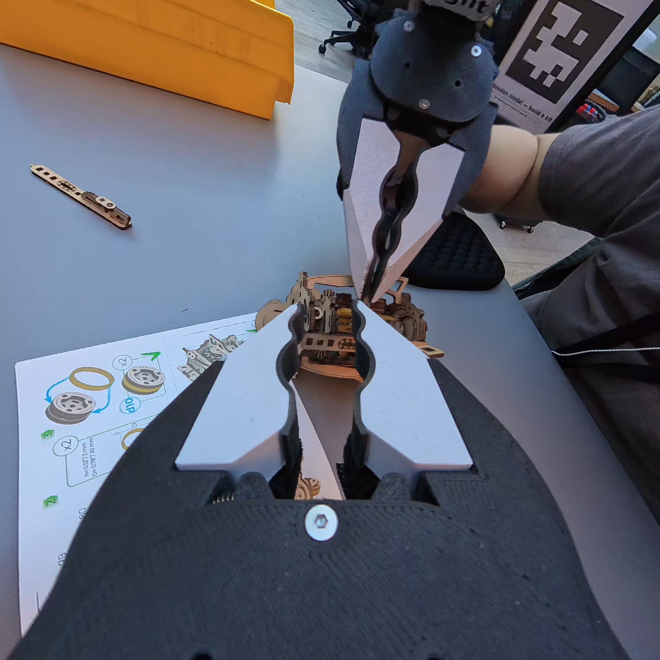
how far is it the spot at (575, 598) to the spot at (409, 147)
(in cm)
21.6 cm.
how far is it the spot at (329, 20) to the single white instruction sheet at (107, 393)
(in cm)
466.0 cm.
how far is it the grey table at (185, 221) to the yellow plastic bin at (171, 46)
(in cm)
20.4 cm.
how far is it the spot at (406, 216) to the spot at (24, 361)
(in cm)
23.2 cm.
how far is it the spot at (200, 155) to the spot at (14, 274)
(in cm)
19.5 cm.
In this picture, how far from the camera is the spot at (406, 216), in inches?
6.4 in.
